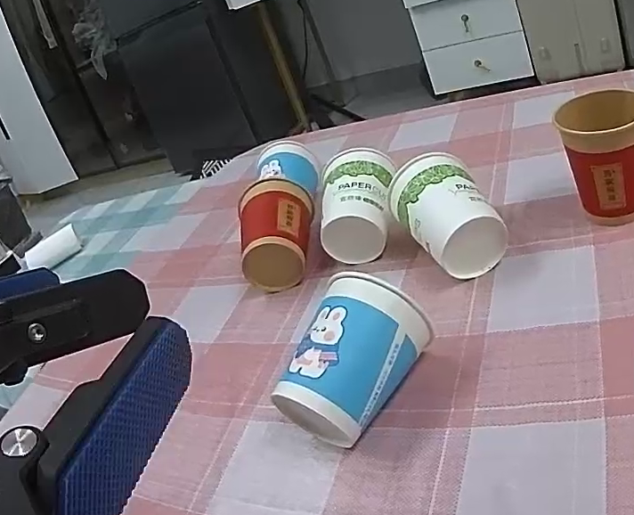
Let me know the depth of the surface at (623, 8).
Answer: 1304 mm
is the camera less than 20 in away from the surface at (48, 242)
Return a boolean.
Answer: false
